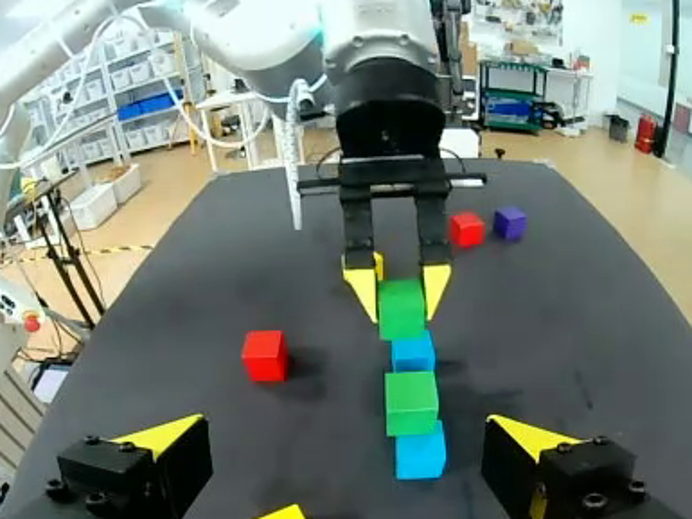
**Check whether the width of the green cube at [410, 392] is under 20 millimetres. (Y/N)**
N

